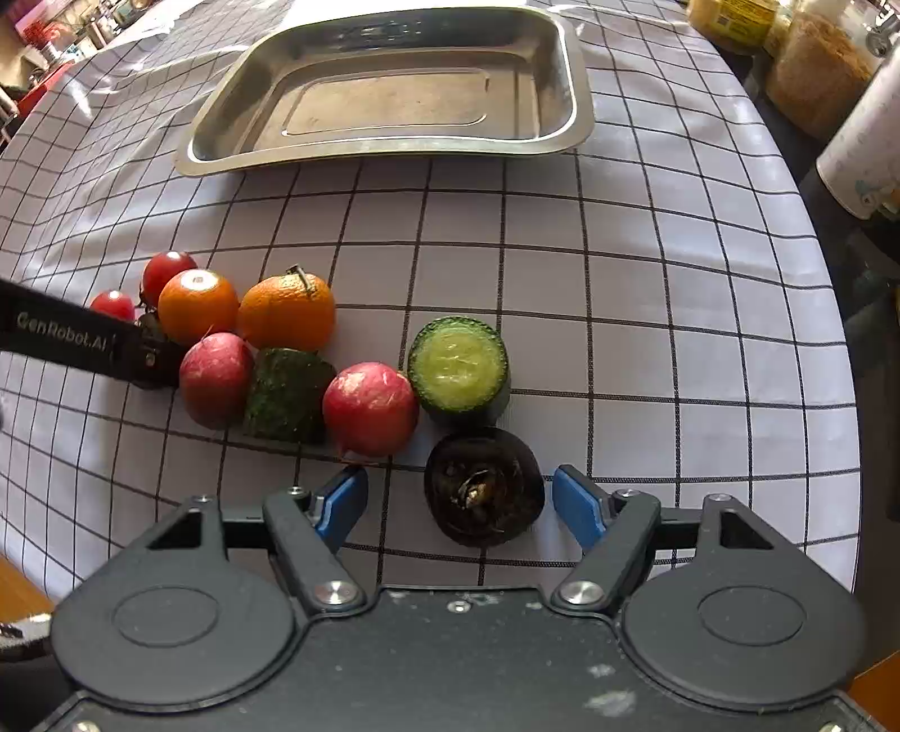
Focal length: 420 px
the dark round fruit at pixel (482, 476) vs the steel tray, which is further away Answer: The steel tray
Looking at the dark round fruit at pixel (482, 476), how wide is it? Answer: About 3.8 cm
